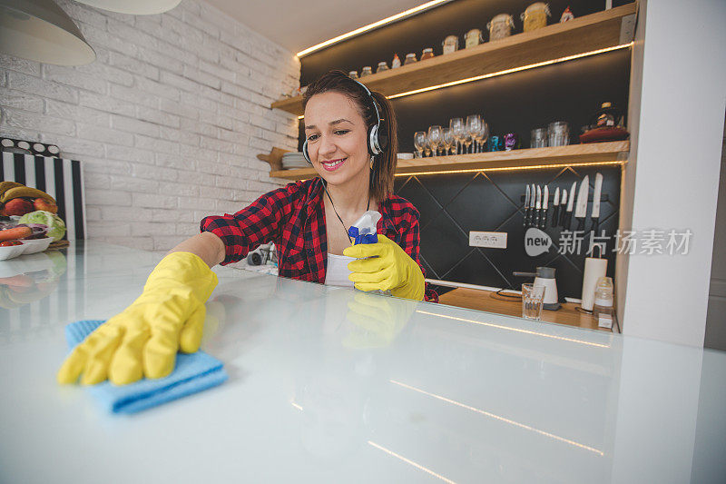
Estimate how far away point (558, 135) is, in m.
1.583
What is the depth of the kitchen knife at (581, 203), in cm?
166.3
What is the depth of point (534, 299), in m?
1.388
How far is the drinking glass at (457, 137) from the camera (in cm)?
177.8
